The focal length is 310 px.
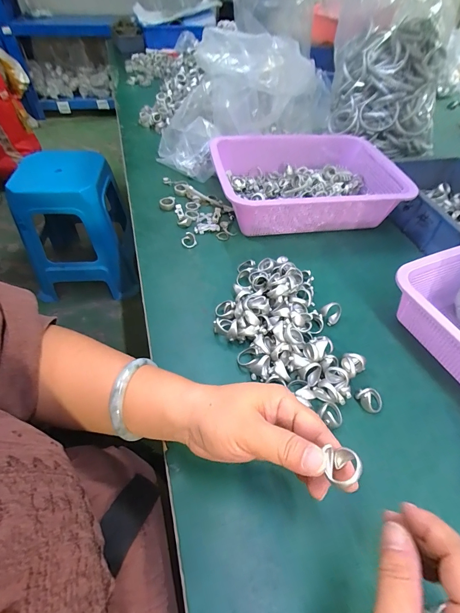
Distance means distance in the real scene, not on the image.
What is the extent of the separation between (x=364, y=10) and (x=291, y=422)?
784 mm

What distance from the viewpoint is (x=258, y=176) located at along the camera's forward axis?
1.961 feet

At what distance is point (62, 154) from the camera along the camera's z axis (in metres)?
1.151

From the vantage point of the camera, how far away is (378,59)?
1.925 ft

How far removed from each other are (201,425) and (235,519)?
0.344ft

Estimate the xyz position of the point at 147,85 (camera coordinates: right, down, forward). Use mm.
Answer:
(-248, -667, 938)

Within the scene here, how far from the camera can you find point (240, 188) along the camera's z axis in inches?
22.79

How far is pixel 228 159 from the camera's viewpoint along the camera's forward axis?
577 millimetres

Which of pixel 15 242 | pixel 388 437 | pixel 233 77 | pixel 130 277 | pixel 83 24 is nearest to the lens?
pixel 388 437

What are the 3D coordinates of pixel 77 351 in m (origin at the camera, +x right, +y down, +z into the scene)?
(-0.135, 0.039, 0.274)

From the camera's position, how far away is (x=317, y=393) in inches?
13.00

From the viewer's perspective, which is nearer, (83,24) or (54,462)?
(54,462)

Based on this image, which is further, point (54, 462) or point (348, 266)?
point (348, 266)

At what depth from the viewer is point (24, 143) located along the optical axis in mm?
1657

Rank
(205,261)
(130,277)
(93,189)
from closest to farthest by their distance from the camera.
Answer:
(205,261) < (93,189) < (130,277)

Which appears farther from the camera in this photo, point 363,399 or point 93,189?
point 93,189

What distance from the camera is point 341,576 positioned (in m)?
0.240

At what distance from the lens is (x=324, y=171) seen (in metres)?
0.558

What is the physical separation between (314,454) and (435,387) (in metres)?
0.240

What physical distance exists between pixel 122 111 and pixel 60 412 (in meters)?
0.781

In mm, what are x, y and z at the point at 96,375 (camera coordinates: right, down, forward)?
(-113, 59, 263)

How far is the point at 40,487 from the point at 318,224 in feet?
1.553

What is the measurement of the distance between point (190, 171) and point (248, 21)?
23.85 inches
